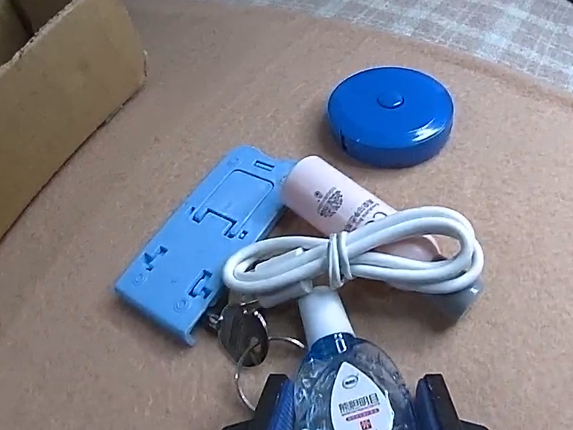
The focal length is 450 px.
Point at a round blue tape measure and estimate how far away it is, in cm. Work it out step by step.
Pixel: (389, 118)
Endpoints: (327, 117), (453, 117)
Apparent size = 453 − 327 = 126 px
Real size ≈ 4.8 cm
Distance = focal length × real size / apparent size = 450 × 4.8 / 126 = 17.1 cm
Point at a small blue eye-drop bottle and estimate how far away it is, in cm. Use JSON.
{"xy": [353, 401], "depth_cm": 10.9}
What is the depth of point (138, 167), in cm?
17.8
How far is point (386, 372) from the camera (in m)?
0.115
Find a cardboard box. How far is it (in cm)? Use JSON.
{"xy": [44, 58], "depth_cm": 13.8}
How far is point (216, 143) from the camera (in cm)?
18.1
